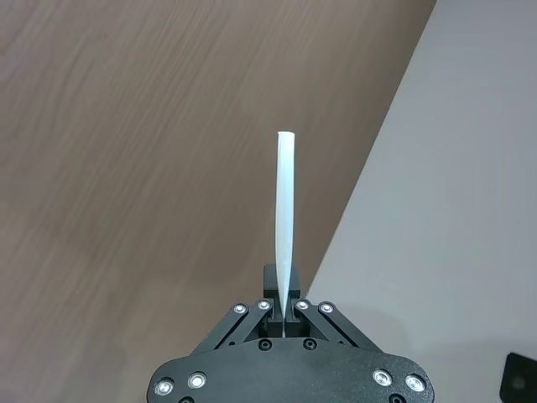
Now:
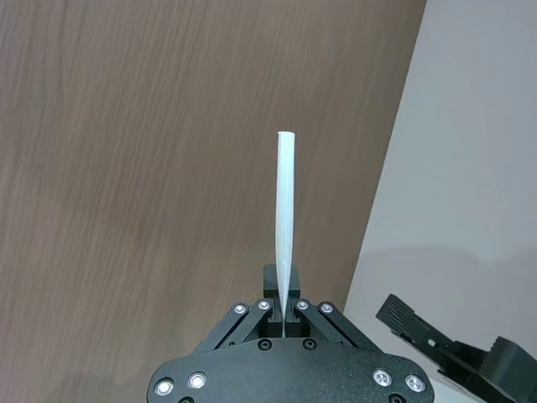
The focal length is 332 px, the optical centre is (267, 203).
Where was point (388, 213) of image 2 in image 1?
[321, 273]
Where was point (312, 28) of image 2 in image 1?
[281, 101]
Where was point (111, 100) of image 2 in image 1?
[82, 130]
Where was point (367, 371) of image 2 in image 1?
on the gripper
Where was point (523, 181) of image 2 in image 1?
[435, 268]
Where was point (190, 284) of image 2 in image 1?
[116, 308]
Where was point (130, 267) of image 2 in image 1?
[59, 282]
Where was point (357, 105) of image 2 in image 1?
[310, 171]
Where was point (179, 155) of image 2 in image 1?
[134, 188]
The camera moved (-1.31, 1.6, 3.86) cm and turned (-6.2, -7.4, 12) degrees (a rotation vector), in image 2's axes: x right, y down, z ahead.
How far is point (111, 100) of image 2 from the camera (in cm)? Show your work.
In image 1: (82, 130)
Lens distortion: small
Without the rotation = (82, 130) rotated by (6.2, 7.4, -12) degrees = (117, 132)
Disparity in y = 132 - 100 = 32 px
Pixels from centre = 132 - 203 = -71 px
Depth = (focal length * move down - pixels from centre * move ahead) / disparity = (332 * 1.6 - (-71) * 3.86) / 32 = (531.2 - (-274.06)) / 32 = 805.26 / 32 = 25.2 cm
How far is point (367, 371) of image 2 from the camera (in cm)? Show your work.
In image 1: it moves with the camera, so can't triangulate
Depth ~ 12.0 cm
